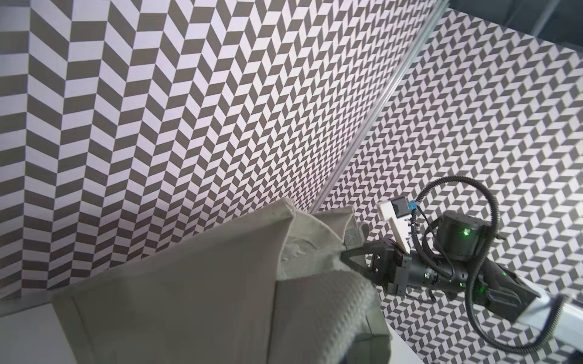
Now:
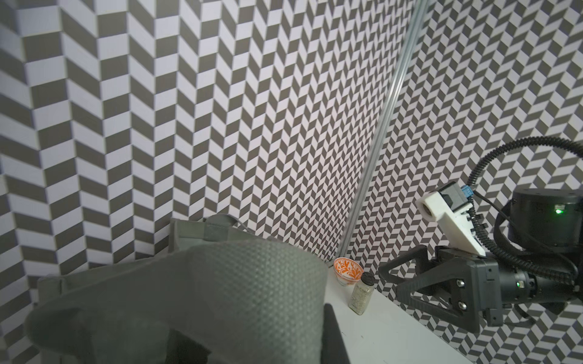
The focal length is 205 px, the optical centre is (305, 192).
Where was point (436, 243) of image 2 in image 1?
[386, 231]
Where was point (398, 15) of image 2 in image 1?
[410, 23]
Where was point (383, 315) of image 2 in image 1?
hidden
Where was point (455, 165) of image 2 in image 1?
[418, 172]
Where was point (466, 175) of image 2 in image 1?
[423, 181]
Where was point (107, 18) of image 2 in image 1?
out of view
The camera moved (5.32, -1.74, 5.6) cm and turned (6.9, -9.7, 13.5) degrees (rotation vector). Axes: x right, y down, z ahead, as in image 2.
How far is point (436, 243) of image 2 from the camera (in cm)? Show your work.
Same point in image 1: (386, 231)
Lens distortion: small
Without the rotation = (386, 231) rotated by (-6.9, 9.7, -13.5) degrees = (443, 235)
Disparity in y = 235 - 243 = -8 px, too small to triangulate
Estimated depth ≈ 65.1 cm
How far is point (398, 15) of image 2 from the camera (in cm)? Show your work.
Same point in image 1: (410, 23)
Lens distortion: small, but non-square pixels can throw off triangulation
Estimated depth ≈ 57.9 cm
